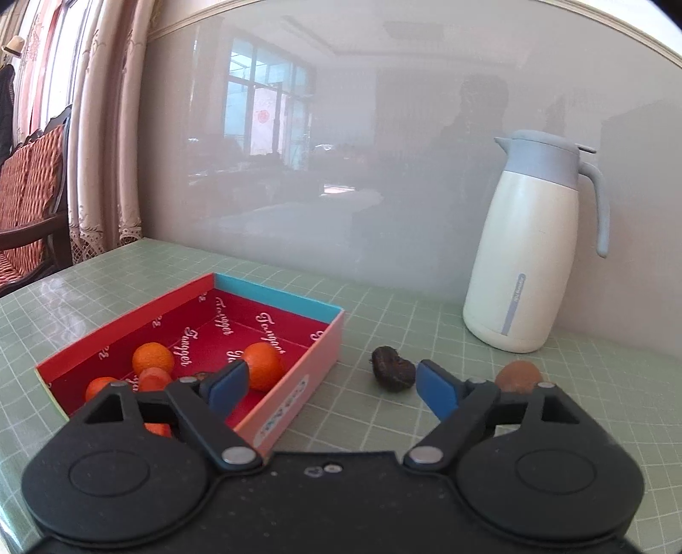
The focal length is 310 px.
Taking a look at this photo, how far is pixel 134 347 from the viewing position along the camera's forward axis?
0.254 meters

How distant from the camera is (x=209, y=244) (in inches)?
24.48

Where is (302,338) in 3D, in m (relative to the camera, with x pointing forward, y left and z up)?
(0.327, 0.033, -0.051)

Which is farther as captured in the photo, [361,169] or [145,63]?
[145,63]

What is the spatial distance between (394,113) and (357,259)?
9.41 inches

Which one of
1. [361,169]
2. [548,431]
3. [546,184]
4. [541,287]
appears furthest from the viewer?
[361,169]

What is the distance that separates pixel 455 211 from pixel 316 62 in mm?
331

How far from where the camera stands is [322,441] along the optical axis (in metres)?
0.220

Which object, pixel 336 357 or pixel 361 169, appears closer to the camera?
pixel 336 357

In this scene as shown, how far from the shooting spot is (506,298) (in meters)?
0.321

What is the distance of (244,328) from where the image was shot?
34.9cm

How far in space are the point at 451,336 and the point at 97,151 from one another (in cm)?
79.0

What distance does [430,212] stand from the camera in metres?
0.445

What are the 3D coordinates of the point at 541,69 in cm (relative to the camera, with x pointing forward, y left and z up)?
(30.0, -30.0, 31.7)

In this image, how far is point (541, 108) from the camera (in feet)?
1.064

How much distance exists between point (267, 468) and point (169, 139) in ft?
2.412

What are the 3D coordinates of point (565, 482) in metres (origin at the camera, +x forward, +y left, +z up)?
(0.039, -0.044, -0.036)

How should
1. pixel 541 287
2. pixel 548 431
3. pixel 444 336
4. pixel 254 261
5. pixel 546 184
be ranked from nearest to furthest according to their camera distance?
pixel 548 431, pixel 546 184, pixel 541 287, pixel 444 336, pixel 254 261

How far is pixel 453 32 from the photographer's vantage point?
330 mm

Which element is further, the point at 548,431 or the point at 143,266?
the point at 143,266

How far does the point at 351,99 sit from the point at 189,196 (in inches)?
15.28

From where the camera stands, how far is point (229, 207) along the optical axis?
0.575 meters

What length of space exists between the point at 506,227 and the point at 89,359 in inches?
17.04
